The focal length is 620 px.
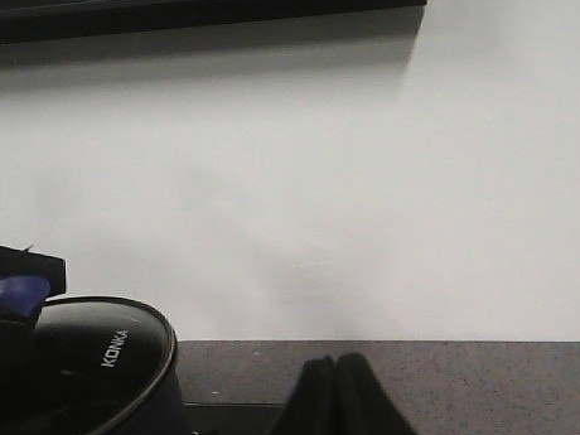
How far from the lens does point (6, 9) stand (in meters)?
0.465

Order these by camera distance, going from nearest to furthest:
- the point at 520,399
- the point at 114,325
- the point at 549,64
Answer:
the point at 114,325, the point at 549,64, the point at 520,399

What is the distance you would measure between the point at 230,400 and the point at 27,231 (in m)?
0.262

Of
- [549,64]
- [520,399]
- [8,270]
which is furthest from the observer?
[520,399]

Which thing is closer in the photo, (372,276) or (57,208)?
(372,276)

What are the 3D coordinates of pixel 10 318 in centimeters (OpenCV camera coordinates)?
(-13.3, 4.9, 30.9)

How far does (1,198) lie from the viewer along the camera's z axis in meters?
0.611

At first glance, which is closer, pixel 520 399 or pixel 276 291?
pixel 520 399

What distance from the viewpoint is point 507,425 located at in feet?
1.496

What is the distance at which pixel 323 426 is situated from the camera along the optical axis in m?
0.085

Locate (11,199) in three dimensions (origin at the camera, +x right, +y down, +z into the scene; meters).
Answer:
(-0.260, -0.016, 0.608)

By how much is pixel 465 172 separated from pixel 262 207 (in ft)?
0.583

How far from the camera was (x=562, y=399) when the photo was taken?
470mm

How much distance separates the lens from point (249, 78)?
0.505 m

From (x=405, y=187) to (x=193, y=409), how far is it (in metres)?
0.256

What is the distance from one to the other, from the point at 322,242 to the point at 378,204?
6.4cm

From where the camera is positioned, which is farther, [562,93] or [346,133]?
[346,133]

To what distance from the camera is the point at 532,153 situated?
474 mm

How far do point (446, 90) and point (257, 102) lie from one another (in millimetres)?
152

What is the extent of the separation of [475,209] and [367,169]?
96mm

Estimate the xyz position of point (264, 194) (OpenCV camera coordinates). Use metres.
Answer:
(-0.022, -0.020, 0.543)

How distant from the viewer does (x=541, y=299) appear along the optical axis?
1.712 feet

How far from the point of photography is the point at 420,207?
51.3 cm
